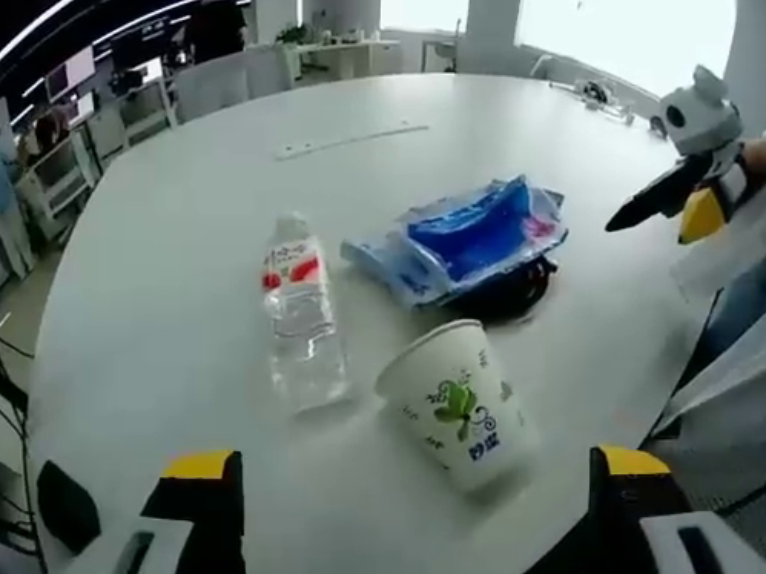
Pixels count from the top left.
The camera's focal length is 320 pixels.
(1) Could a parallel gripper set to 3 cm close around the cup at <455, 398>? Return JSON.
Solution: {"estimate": false}
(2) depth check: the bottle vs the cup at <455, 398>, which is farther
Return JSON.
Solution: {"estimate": "bottle"}
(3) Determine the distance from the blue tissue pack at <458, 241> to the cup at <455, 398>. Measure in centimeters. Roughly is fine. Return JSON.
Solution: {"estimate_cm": 13}
